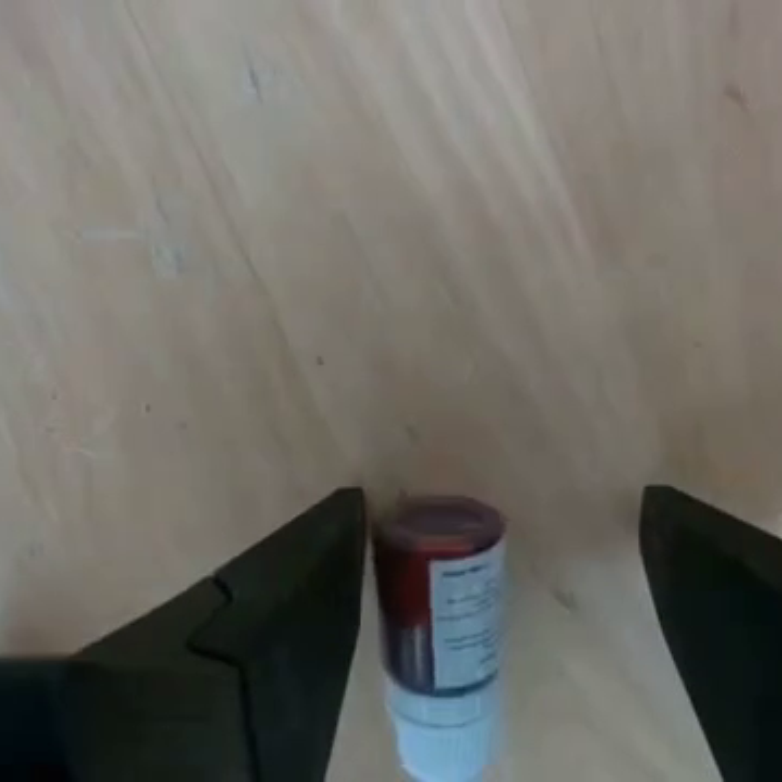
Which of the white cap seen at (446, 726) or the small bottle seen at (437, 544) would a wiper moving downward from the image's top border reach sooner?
the small bottle
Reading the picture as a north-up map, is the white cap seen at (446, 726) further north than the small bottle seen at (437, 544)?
no
